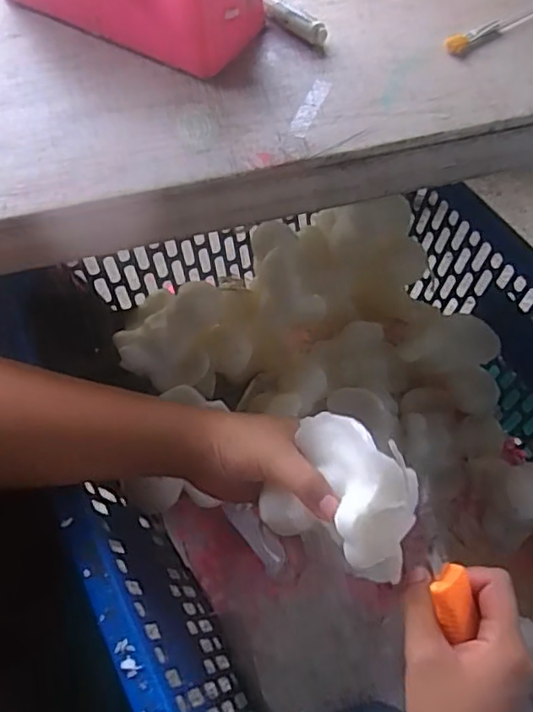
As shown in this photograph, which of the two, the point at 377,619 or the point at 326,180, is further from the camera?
the point at 377,619

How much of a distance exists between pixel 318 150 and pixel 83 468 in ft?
0.817

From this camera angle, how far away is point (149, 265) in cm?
57.2

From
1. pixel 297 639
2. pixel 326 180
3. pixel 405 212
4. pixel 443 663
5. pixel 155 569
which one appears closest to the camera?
pixel 443 663

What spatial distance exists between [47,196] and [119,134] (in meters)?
0.061

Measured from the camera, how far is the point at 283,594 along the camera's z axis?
1.767 feet

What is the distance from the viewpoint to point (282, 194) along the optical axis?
1.232 feet

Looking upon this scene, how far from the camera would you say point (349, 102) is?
383mm

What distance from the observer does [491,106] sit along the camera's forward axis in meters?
0.378

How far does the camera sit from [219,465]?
394 mm

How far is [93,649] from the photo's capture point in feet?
1.376

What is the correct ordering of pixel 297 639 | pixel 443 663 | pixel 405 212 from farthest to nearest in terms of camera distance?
pixel 405 212 > pixel 297 639 > pixel 443 663

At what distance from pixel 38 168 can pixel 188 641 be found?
34.2 cm

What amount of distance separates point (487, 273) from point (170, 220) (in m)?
0.308

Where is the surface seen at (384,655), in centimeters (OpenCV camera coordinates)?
(9.7, 24.2, 50.6)

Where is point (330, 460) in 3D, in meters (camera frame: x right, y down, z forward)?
(0.040, 0.064, 0.378)

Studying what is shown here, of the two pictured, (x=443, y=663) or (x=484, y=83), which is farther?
(x=484, y=83)

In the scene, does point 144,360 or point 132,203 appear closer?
point 132,203

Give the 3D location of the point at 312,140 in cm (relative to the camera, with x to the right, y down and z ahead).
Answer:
(3.0, -13.6, 36.9)

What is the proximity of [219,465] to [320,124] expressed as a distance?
0.750 ft

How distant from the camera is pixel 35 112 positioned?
38.2cm

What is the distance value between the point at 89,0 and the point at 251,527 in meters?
0.439

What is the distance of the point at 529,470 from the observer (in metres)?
0.497
